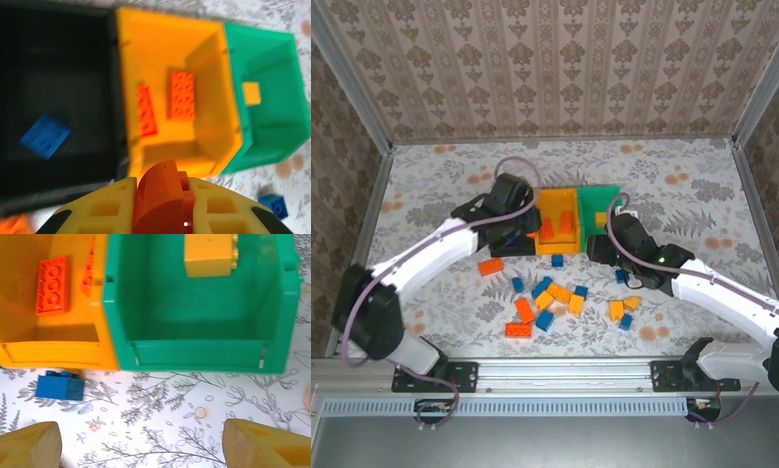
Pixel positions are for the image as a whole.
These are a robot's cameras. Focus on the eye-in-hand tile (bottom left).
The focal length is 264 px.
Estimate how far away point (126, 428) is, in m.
0.23
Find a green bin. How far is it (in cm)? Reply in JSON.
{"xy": [203, 352], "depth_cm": 18.8}
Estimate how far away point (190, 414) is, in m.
0.22
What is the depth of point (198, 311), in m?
0.24
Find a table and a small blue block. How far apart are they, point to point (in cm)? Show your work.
Table: at (190, 399), depth ≈ 22.2 cm
Small blue block: at (59, 386), depth ≈ 22.6 cm
Difference across the image ≈ 11.1 cm
Depth difference = 22.6 - 22.2 = 0.4 cm
Total distance = √(difference across the image² + depth difference²) = √(11.1² + 0.4²) = 11.1 cm
